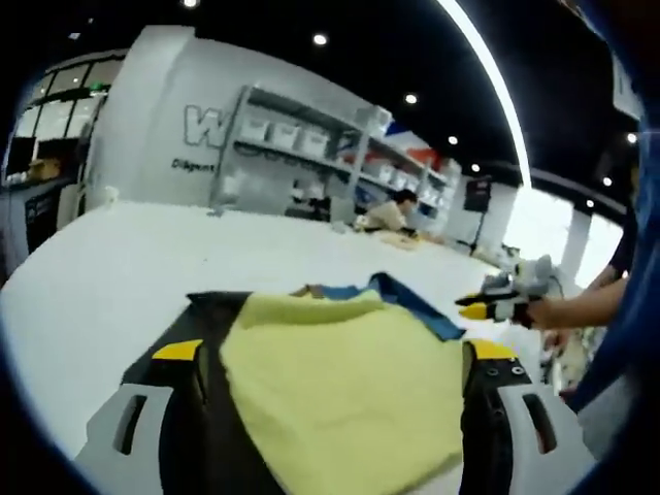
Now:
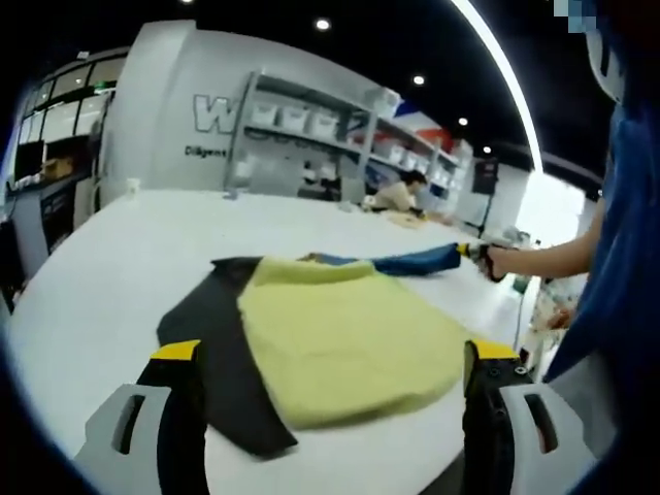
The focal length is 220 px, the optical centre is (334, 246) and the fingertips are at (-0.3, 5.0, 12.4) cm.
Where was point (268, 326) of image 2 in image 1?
[262, 385]
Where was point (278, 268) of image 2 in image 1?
[270, 306]
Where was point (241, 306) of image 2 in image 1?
[226, 360]
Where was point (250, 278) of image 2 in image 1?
[235, 320]
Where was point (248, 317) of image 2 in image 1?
[235, 374]
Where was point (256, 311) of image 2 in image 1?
[245, 365]
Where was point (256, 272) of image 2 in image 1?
[242, 312]
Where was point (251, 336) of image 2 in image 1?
[241, 403]
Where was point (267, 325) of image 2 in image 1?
[260, 384]
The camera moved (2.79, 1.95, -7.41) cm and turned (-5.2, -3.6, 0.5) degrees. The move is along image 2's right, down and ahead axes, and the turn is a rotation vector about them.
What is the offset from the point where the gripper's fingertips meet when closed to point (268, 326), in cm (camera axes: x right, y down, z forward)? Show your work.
In image 1: (262, 385)
Lens distortion: too large to triangulate
Depth ≈ 26.4 cm
Right of the camera ≈ -8.6 cm
Down from the camera ≈ 10.4 cm
From the fingertips = (right, down, depth) − fingertips = (-8.6, 10.4, 26.4) − (-0.3, 5.0, 12.4) = (-8.3, 5.4, 14.0) cm
Would the fingertips close on that exact spot? no
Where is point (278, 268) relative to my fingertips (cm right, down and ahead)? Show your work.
In image 1: (270, 306)
Lens distortion: too large to triangulate
Depth ≈ 37.3 cm
Right of the camera ≈ -9.7 cm
Down from the camera ≈ 3.8 cm
From the fingertips = (right, down, depth) − fingertips = (-9.7, 3.8, 37.3) − (-0.3, 5.0, 12.4) = (-9.4, -1.2, 24.9) cm
Would the fingertips close on that exact spot? no
